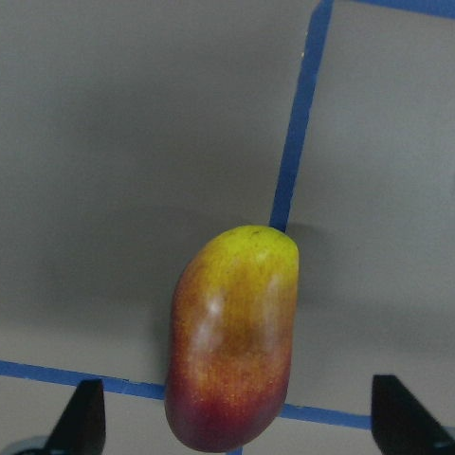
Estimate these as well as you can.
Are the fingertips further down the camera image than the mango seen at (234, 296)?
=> Yes.
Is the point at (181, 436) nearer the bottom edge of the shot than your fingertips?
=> Yes.
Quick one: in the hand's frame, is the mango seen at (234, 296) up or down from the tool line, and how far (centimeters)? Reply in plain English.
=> In gripper coordinates, the vertical correction needed to align with the mango seen at (234, 296) is 2.4 centimeters up.
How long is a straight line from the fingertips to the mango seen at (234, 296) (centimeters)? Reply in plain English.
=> From the fingertips, the distance to the mango seen at (234, 296) comes to 4.3 centimeters.
